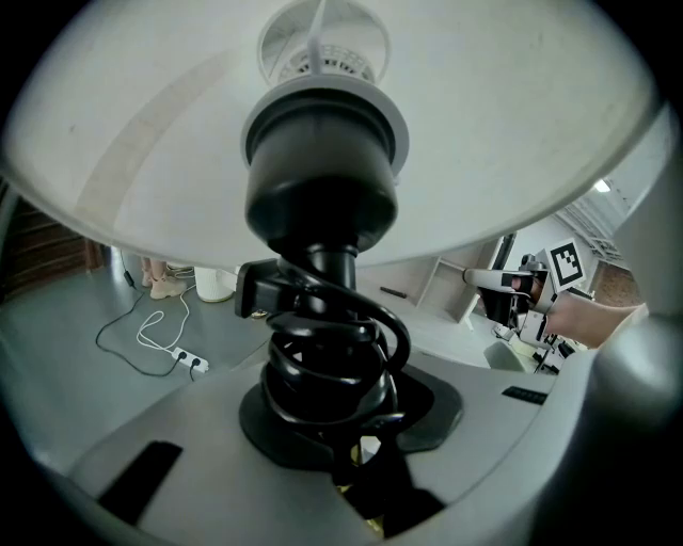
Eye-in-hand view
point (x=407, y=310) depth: 0.766 m.
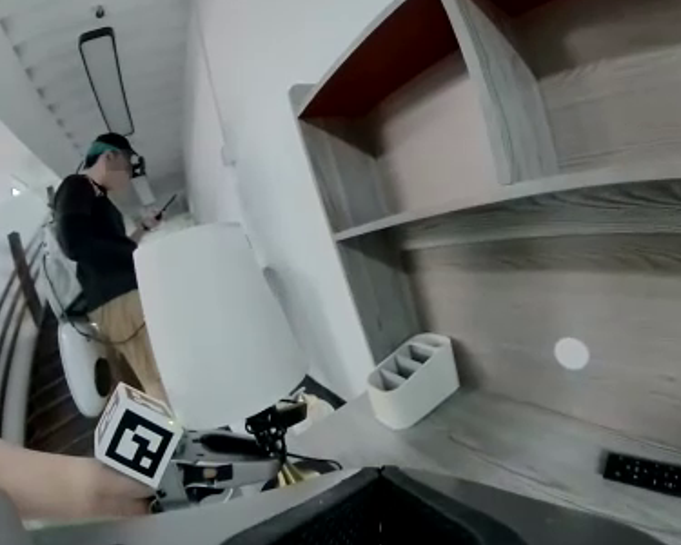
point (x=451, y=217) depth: 0.402 m.
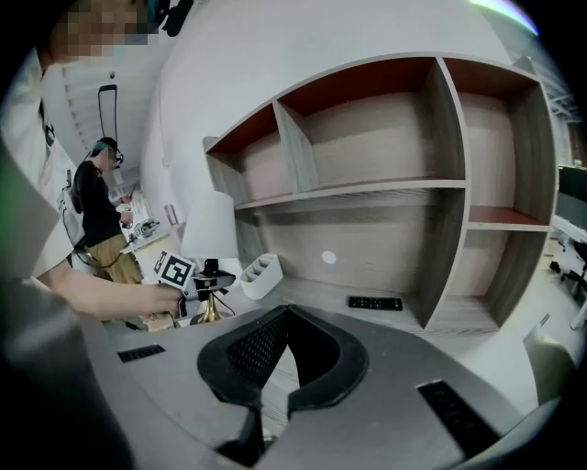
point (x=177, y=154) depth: 0.790 m.
